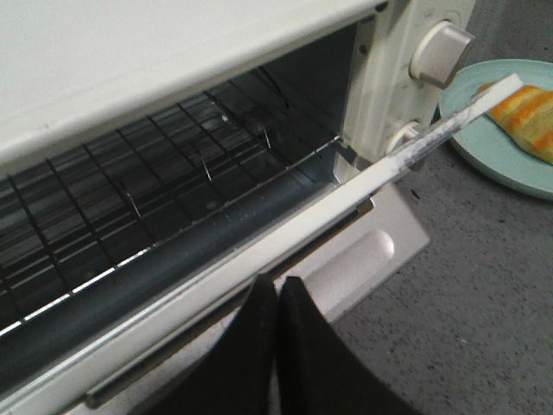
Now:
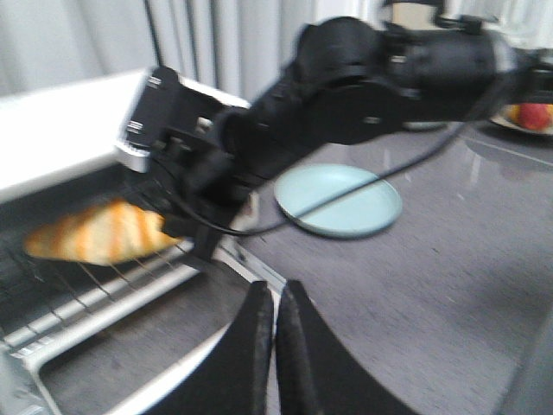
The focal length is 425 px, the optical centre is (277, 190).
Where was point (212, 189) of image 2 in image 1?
moved
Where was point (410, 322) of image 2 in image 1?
out of view
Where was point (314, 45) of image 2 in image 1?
moved
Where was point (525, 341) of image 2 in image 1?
out of view
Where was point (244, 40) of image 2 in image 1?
out of view
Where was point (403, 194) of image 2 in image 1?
out of view
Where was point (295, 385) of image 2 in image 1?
on the gripper
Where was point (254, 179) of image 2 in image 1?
moved
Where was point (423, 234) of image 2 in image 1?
out of view
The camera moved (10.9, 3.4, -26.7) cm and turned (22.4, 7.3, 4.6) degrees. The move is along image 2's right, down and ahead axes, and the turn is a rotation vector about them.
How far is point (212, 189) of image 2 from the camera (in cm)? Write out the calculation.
Match in image 1: it moved, so can't triangulate
Estimated depth ≈ 32.7 cm
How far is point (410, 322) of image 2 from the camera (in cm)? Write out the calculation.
Match in image 1: out of view, so can't triangulate
Estimated depth ≈ 49.2 cm
